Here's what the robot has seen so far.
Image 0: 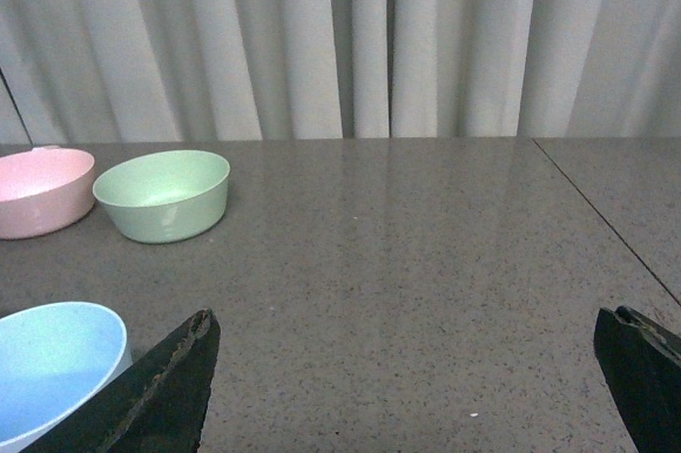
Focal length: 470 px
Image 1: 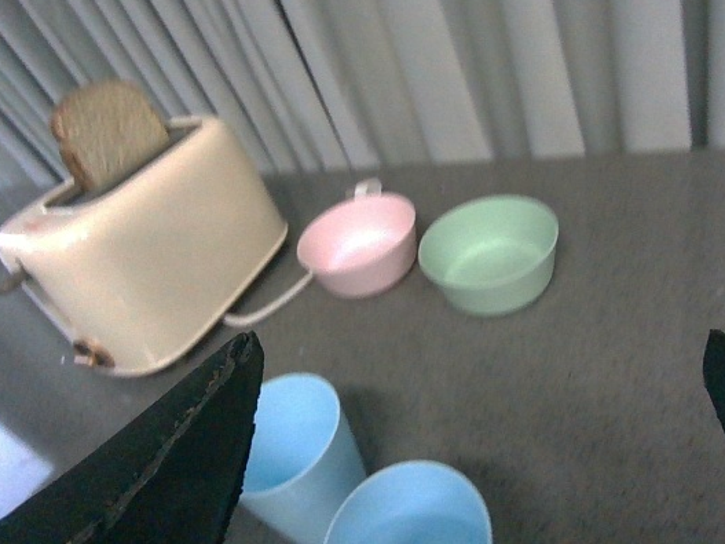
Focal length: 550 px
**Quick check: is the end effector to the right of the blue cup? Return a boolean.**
true

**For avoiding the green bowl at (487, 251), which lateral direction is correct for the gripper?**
left

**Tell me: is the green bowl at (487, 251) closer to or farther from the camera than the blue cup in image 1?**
farther

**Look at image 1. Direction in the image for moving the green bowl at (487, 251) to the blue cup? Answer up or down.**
down

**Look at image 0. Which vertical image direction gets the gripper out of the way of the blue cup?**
up

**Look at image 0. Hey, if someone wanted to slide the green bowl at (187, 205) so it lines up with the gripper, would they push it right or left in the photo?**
right

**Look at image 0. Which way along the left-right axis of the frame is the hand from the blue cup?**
right

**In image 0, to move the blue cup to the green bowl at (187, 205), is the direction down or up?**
up

